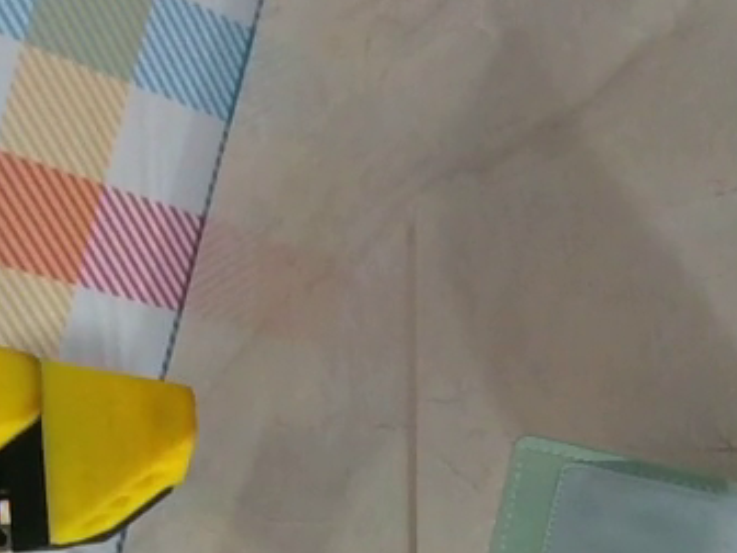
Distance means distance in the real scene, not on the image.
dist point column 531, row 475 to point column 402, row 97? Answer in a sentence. The vector from point column 531, row 475 to point column 402, row 97 has a length of 0.243 m.
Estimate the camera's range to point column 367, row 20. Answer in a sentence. Point column 367, row 20 has a depth from the camera of 0.543 m.
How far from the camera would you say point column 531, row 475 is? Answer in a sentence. The camera is separated from point column 531, row 475 by 0.303 m.
